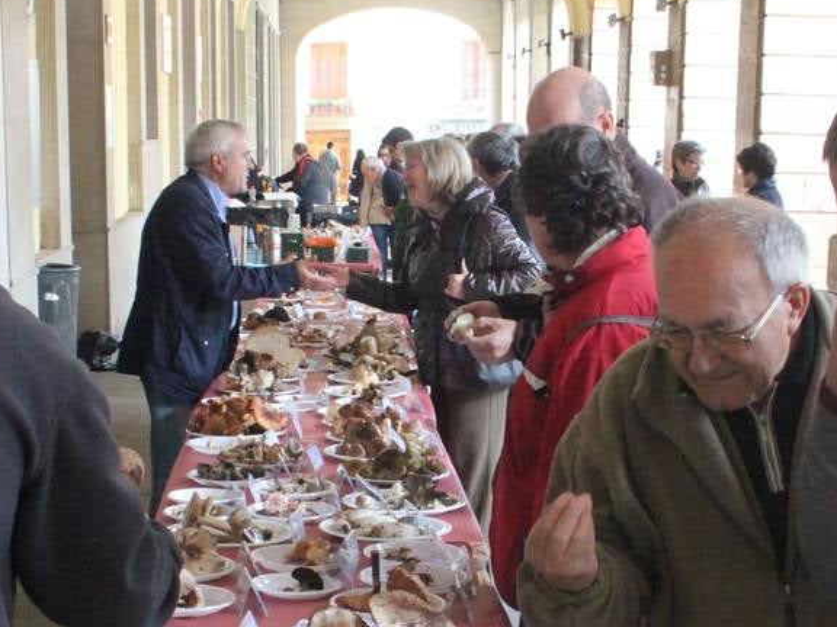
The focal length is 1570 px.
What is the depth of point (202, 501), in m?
3.896
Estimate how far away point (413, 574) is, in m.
3.146
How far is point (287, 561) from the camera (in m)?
3.385
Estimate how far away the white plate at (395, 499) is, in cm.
386.3
